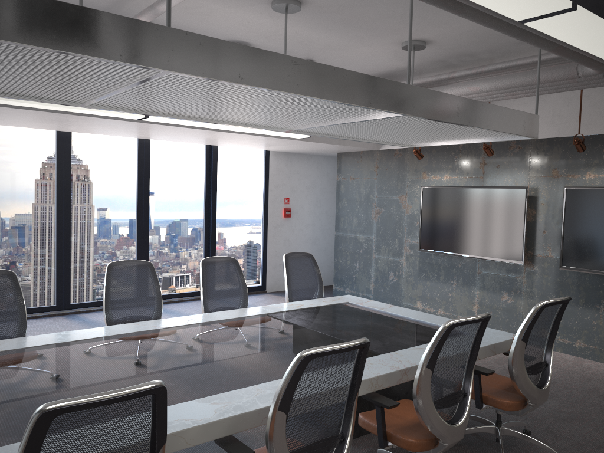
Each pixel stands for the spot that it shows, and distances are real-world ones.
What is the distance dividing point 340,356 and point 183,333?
1813 mm

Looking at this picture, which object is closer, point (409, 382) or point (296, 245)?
point (409, 382)

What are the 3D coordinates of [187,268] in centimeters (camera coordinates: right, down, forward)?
(-188, 68, 857)

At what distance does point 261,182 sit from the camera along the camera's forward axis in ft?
30.5

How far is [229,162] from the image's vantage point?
29.1ft

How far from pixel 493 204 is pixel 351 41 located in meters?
2.87

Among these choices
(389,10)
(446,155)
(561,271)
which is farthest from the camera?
(446,155)

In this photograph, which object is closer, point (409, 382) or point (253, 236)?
point (409, 382)

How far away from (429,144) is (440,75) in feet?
3.83

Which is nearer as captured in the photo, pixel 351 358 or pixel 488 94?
pixel 351 358

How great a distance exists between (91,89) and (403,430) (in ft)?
8.44

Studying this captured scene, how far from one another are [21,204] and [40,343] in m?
4.26

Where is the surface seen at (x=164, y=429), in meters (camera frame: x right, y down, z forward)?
(-0.47, 0.69, 1.78)

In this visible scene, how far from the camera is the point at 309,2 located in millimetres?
4306

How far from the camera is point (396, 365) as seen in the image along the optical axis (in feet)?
10.4

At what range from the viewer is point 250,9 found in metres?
4.50

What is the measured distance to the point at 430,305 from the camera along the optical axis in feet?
25.1

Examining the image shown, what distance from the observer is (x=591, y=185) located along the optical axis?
589cm

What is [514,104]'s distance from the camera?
21.6 feet

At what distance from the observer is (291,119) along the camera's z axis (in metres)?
3.82

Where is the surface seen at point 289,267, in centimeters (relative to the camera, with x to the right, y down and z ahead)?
(-13, 42, 535)

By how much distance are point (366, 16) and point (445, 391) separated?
10.6 ft

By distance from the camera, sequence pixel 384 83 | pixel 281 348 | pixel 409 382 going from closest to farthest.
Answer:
1. pixel 384 83
2. pixel 281 348
3. pixel 409 382
